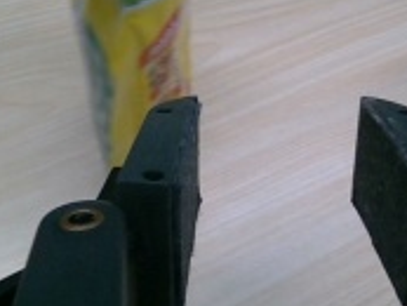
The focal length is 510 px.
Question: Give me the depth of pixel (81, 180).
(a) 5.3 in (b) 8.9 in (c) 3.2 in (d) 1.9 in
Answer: (b)

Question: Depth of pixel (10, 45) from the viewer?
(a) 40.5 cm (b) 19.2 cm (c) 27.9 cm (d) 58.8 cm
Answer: (c)

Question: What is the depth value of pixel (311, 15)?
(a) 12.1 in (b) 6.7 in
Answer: (a)

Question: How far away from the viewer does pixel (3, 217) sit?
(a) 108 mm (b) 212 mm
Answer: (b)

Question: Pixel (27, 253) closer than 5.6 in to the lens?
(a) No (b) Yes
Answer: (a)

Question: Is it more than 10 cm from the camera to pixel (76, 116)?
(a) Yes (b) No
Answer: (a)

